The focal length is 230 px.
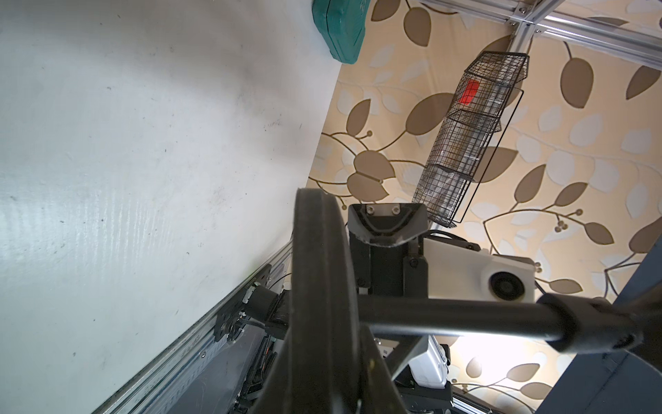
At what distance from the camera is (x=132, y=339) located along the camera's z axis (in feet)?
0.798

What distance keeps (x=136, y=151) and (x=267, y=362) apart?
92.3 cm

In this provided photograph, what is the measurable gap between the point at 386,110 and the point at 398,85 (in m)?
0.071

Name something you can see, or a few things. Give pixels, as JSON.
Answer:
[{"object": "pole", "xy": [466, 315]}]

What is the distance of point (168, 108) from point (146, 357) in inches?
10.59

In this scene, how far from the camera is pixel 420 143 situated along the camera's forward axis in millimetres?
681

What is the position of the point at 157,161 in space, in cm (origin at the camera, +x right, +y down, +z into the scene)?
(-15.0, -3.6, 20.0)

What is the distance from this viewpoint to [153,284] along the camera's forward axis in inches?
9.60

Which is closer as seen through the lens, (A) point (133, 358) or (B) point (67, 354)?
(B) point (67, 354)

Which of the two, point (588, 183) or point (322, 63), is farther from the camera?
point (588, 183)

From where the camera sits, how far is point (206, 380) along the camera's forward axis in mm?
465

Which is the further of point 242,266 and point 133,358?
point 242,266

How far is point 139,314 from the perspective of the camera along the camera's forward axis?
0.788 feet

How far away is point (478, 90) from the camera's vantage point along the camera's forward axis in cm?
53.9

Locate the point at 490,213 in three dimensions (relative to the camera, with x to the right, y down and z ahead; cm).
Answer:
(46.6, 1.8, 66.9)

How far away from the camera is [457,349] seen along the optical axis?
2.494 ft

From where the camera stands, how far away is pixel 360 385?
0.069 metres

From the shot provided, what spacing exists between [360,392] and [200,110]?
248mm
